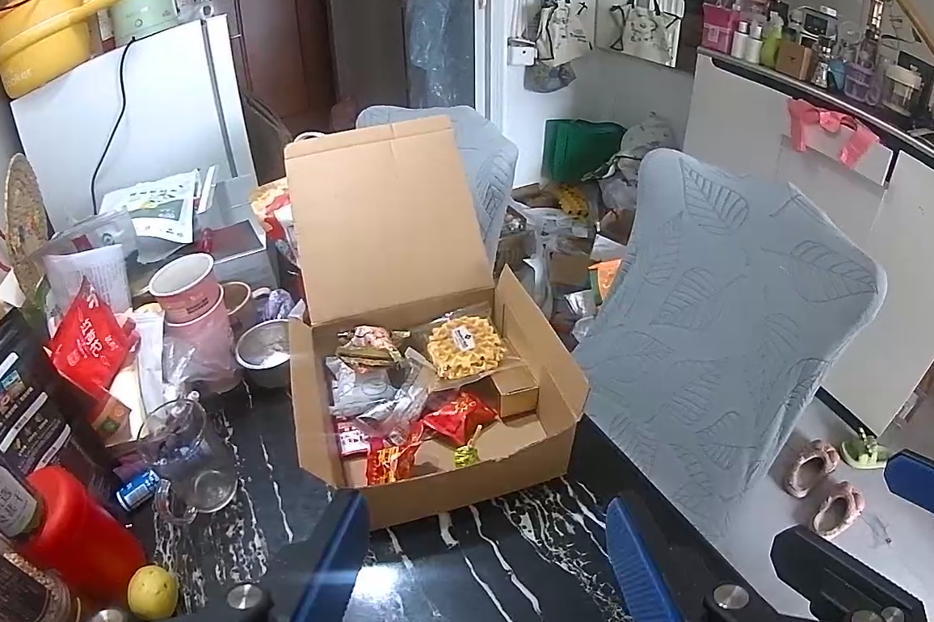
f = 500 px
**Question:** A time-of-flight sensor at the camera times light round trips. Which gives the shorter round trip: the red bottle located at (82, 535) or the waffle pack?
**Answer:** the red bottle

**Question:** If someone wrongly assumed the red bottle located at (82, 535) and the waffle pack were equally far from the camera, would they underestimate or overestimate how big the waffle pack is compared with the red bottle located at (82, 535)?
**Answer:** underestimate

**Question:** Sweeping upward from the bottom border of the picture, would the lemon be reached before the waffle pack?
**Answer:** yes

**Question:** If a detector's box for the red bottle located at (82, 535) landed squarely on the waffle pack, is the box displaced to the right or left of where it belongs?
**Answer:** right

